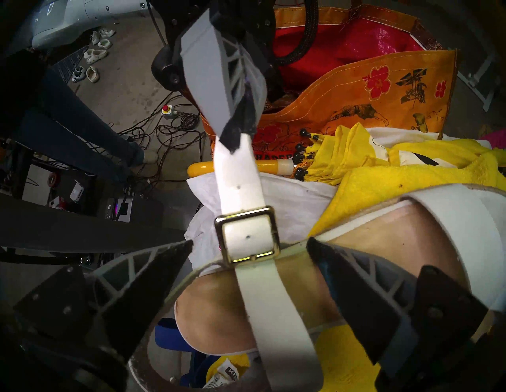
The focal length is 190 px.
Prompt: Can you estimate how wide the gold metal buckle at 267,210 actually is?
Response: 29mm

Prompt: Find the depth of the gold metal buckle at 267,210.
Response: 92mm

